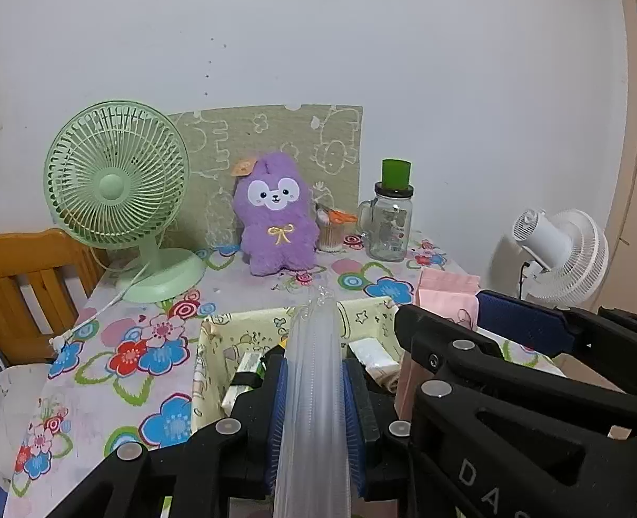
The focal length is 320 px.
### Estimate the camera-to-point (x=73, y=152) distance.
Roughly 313 mm

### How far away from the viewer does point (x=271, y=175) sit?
Roughly 568 mm

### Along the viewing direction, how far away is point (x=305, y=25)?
Roughly 496 mm

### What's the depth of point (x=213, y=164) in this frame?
Roughly 585 mm

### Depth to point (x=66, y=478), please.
Roughly 195 mm

